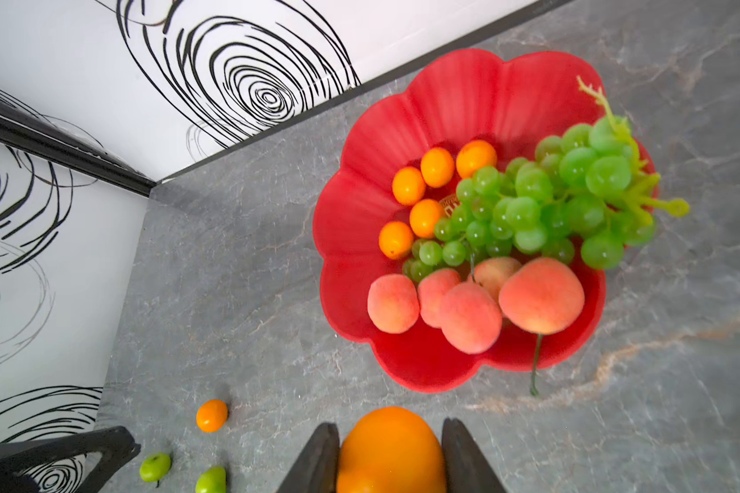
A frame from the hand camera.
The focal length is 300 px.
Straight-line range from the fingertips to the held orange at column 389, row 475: 2 cm.
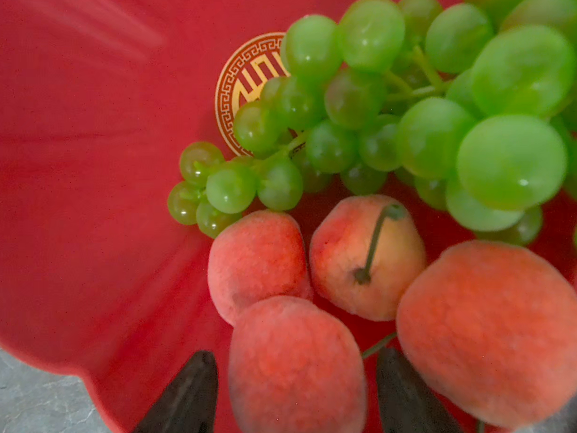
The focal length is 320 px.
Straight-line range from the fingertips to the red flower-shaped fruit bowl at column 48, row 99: 14 cm.
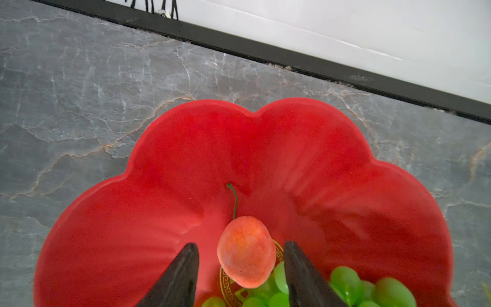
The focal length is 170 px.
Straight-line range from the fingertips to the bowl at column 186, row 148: 7 cm.
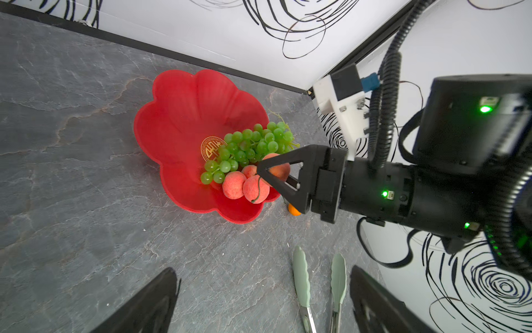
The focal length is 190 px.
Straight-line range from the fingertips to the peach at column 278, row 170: 15 cm.
